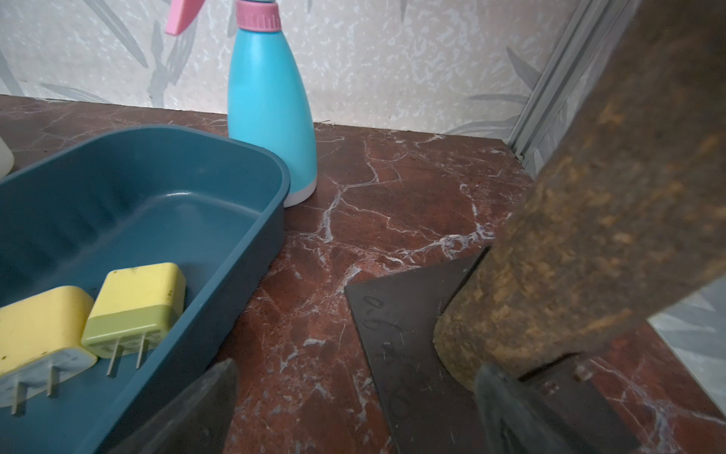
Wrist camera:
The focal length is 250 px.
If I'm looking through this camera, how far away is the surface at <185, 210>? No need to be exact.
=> About 24 cm from the camera.
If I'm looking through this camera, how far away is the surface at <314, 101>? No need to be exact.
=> About 41 cm from the camera.
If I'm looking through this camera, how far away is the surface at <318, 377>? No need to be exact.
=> About 16 cm from the camera.
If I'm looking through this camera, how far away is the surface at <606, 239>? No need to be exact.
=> About 8 cm from the camera.
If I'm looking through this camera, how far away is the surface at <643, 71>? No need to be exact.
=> About 6 cm from the camera.
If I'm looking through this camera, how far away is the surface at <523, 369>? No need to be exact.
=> About 12 cm from the camera.
